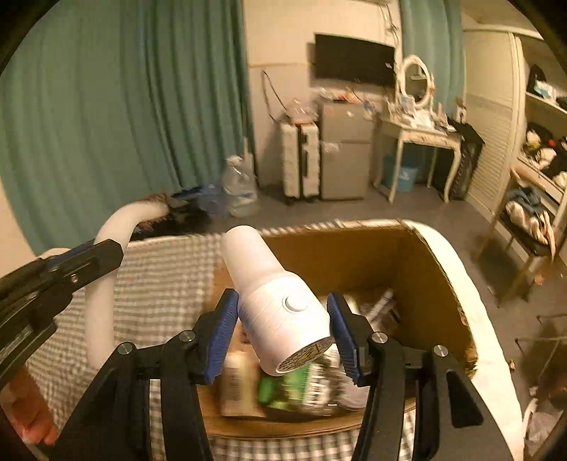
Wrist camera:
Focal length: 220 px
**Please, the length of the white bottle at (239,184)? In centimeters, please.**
45.5

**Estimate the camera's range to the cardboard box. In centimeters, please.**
29.6

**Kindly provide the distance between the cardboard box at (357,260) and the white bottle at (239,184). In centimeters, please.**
130.2

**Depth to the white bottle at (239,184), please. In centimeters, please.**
146.8

